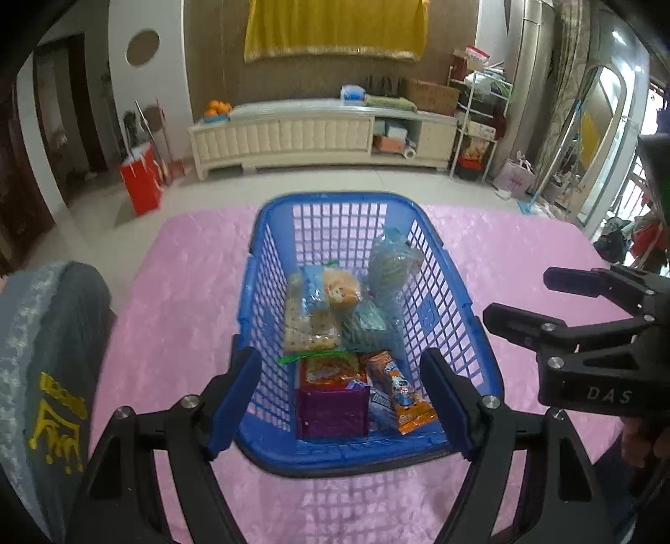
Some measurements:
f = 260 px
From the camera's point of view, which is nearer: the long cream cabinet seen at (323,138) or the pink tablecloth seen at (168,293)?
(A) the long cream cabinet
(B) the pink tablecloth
(B) the pink tablecloth
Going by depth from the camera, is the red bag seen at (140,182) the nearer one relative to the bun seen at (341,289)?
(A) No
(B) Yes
(A) No
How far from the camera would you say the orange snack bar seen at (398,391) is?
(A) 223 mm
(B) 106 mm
(A) 223 mm
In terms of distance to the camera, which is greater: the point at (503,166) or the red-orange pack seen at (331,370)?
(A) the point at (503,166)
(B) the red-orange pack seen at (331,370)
(A) the point at (503,166)
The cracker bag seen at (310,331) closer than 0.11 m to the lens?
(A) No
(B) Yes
(A) No
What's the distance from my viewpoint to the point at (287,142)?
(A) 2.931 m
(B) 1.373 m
(B) 1.373 m
